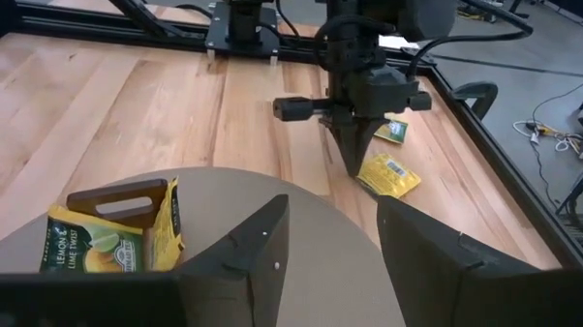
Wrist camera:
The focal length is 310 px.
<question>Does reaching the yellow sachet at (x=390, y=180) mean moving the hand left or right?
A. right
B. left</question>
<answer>A</answer>
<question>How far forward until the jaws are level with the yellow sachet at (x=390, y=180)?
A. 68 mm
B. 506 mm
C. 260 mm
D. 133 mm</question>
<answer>C</answer>
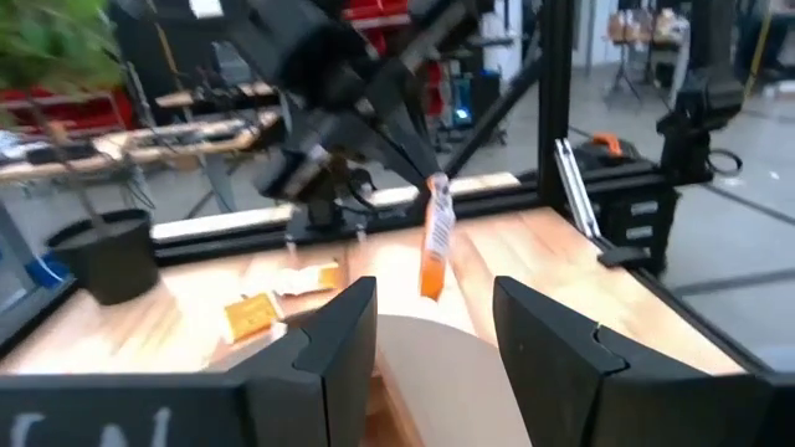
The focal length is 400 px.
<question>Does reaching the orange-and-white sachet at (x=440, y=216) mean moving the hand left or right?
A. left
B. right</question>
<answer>B</answer>
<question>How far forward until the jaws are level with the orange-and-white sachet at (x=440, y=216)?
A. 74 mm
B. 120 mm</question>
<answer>B</answer>
